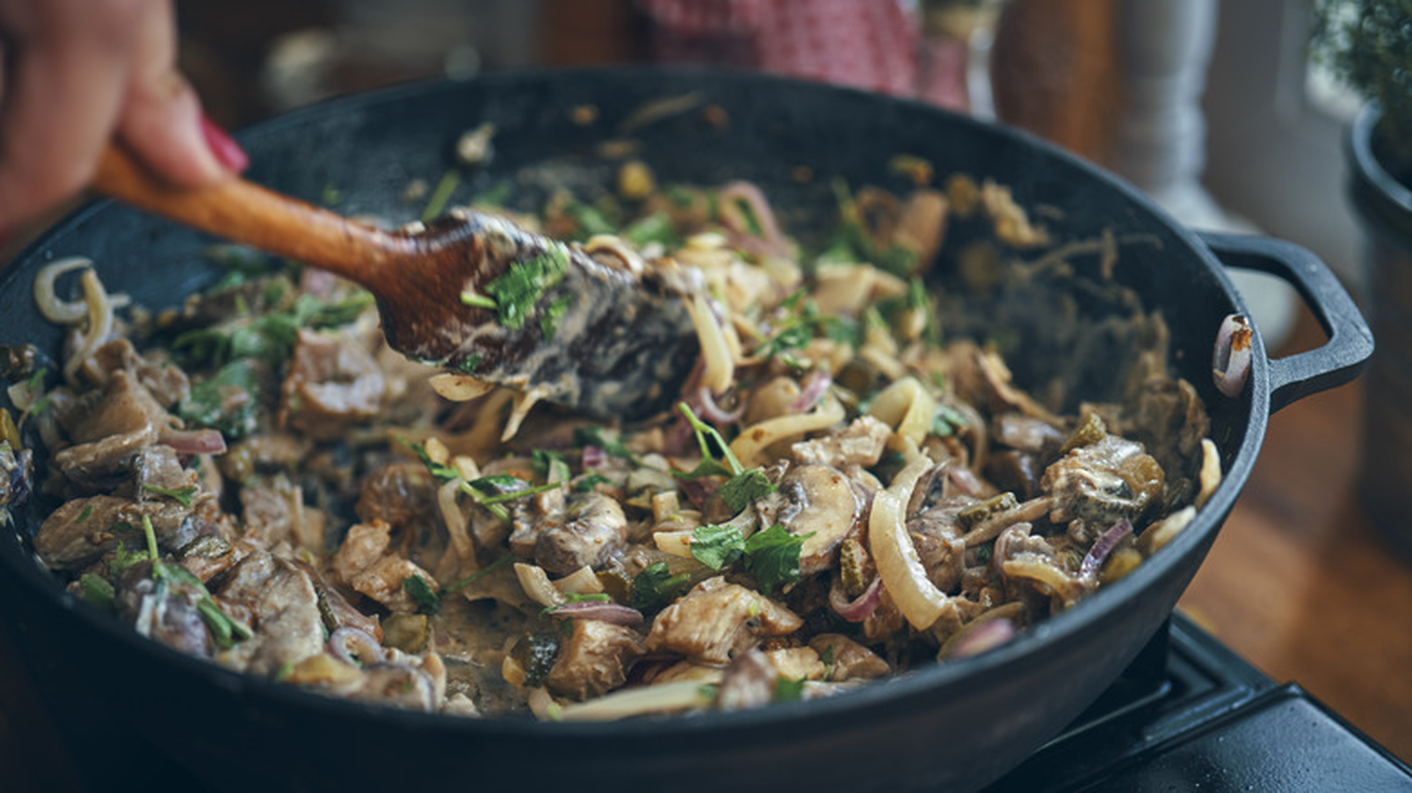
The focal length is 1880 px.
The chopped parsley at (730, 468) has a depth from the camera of 550 millimeters.
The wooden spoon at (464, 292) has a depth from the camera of 521 millimeters.
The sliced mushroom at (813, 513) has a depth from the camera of 512 millimeters.
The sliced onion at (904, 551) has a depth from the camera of 498 millimeters.
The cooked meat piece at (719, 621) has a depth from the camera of 484 millimeters.
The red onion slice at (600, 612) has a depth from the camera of 506 millimeters.
